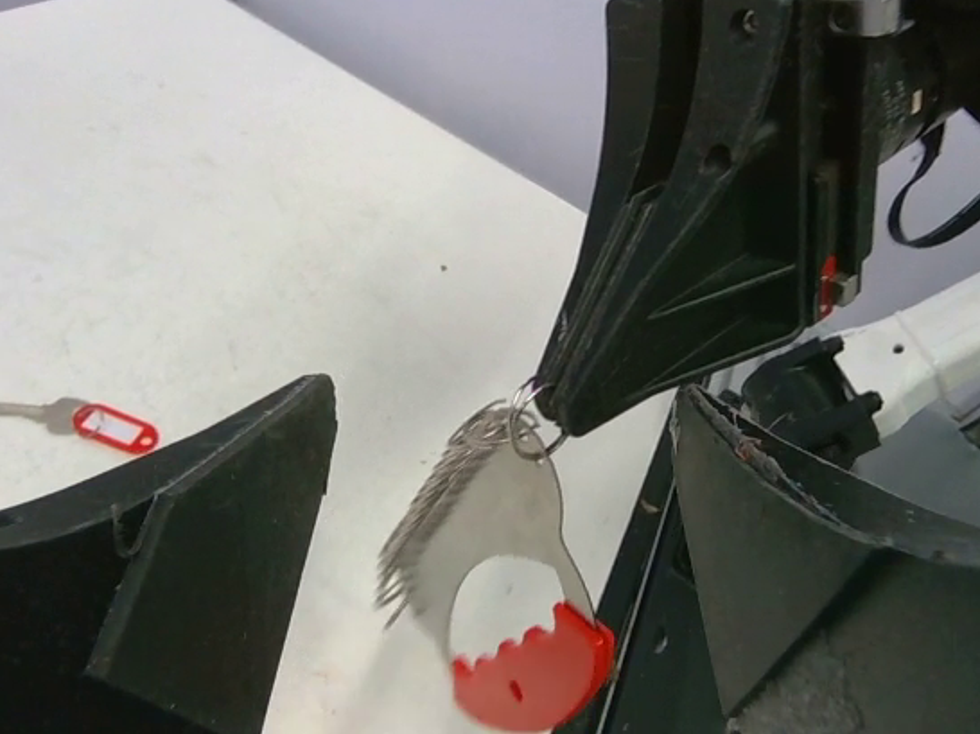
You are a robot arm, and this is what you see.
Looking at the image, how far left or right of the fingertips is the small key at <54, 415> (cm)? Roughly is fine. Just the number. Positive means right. -27
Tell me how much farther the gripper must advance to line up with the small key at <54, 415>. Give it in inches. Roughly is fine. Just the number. 5
